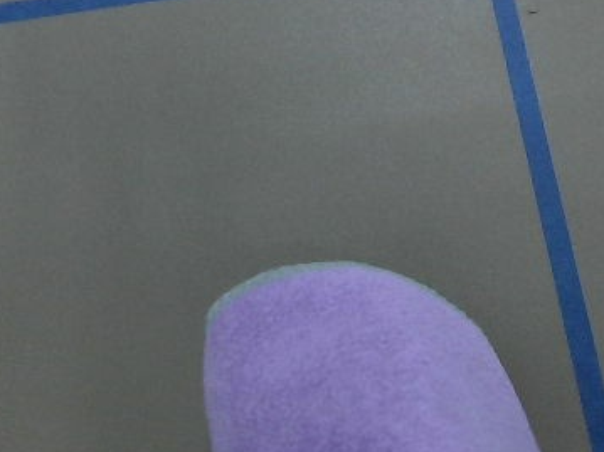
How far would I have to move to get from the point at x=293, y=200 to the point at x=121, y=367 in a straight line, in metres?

0.093m

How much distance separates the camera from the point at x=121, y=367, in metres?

0.315m

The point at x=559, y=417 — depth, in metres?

0.296m

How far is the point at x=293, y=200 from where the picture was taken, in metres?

0.323m

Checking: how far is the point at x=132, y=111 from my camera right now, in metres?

0.338m

